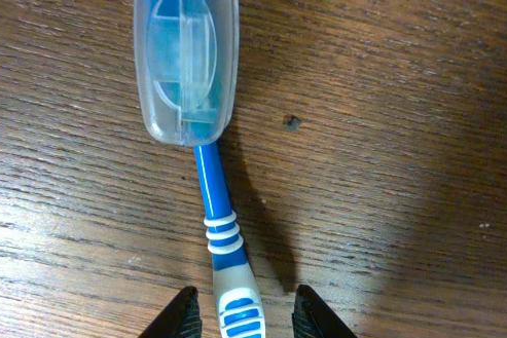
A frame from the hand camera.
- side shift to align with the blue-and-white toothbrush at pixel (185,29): Left: 1.1cm
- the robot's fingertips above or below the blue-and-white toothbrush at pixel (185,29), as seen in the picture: Below
